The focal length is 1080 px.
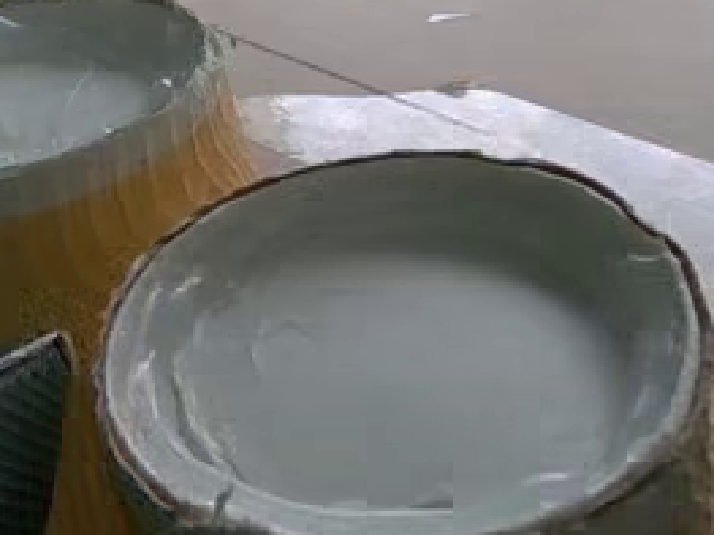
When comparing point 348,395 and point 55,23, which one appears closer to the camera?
point 348,395

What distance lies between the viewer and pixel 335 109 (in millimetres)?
306

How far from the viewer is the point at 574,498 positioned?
79 mm

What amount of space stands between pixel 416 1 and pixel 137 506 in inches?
11.85

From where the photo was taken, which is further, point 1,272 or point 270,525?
point 1,272

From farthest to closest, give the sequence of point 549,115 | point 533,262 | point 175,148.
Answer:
point 549,115 > point 175,148 > point 533,262

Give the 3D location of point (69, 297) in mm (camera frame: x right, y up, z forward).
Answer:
(-34, -4, 130)

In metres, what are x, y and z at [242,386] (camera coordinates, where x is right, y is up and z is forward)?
(-0.010, -0.010, 0.092)

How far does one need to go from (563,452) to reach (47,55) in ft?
0.322

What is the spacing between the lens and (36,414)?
96mm

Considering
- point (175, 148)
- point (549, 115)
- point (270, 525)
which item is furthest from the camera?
point (549, 115)

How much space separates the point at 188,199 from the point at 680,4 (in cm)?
25.2

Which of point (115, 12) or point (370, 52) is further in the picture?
point (370, 52)

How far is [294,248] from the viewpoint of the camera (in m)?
0.107

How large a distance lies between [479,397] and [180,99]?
6.1cm

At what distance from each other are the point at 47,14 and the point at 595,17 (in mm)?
222

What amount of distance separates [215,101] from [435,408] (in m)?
0.064

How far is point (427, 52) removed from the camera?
1.077 feet

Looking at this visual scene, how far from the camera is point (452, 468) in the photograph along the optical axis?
0.273 ft

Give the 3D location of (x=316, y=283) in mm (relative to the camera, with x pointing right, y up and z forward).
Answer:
(-4, -2, 103)

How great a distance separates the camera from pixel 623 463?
0.265 ft

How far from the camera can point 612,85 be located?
29.9 centimetres

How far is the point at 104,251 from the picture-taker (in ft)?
0.425
